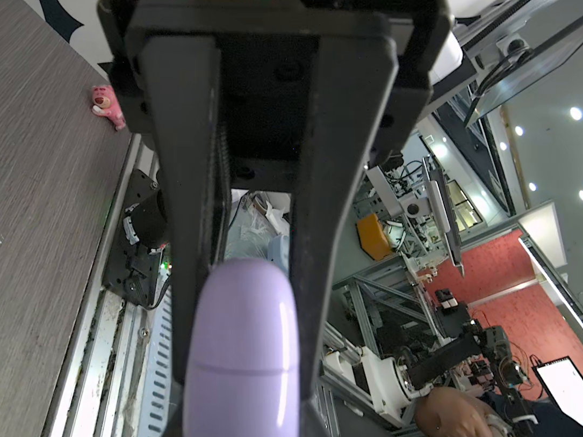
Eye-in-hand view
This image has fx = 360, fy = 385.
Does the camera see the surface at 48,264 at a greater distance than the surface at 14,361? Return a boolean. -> True
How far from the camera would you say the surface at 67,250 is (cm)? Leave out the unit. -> 36.1
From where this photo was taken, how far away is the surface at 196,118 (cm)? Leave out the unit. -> 8.2
